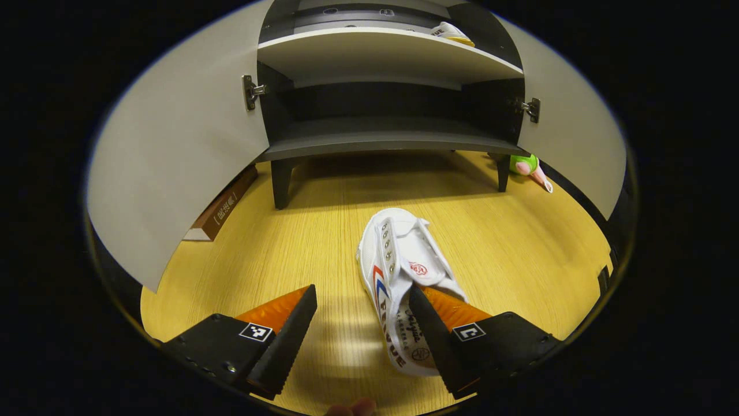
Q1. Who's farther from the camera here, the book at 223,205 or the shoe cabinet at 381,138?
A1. The book

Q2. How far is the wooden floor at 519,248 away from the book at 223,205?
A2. Approx. 51.6 cm

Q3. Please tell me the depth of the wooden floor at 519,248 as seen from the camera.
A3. Approx. 20.2 cm

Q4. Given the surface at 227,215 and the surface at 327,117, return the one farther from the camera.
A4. The surface at 327,117

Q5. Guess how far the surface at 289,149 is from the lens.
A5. Approx. 21.0 cm

